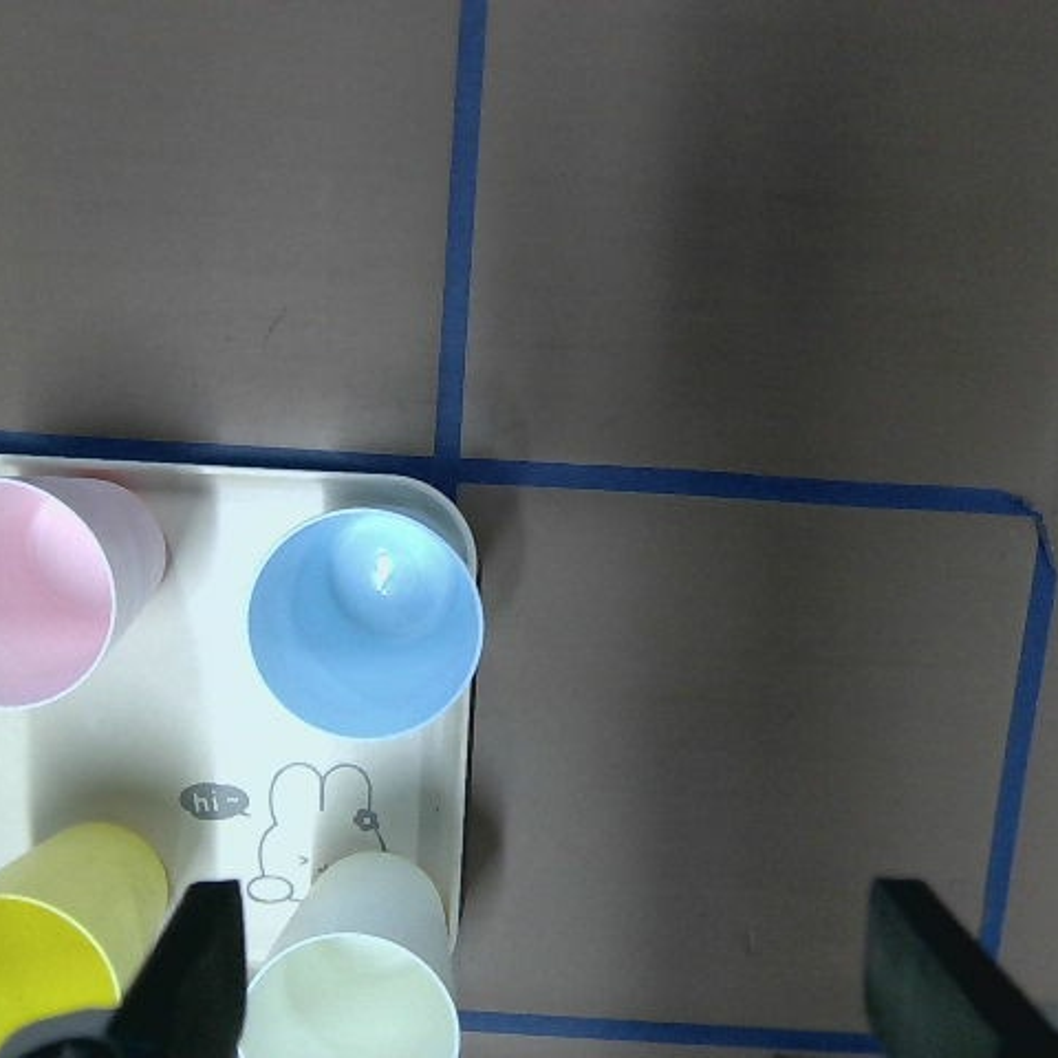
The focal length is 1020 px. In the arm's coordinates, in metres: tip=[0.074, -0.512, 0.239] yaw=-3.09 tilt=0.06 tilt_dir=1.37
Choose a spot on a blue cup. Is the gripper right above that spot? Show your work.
Blue cup: at (364, 622)
Where the gripper would land: (526, 578)
Offset right in the picture ~ -0.064 m
Offset up in the picture ~ -0.017 m
Picture right, in the arm's axes = (cos(yaw), sin(yaw)) = (cos(-3.09), sin(-3.09)) = (-0.999, -0.052)
Picture up, in the arm's axes = (-sin(yaw), cos(yaw)) = (0.052, -0.999)
Move = offset right * picture right + offset up * picture up = -0.064 * (-0.999, -0.052) + (-0.017) * (0.052, -0.999) = (0.063, 0.020) m
New position = tip + move = (0.074, -0.512) + (0.063, 0.020) = (0.137, -0.492) m
Distance to move = sqrt(0.063**2 + 0.020**2) = 0.066 m
Lined up (within 0.02 m)? 0.066 >= 0.02, so no
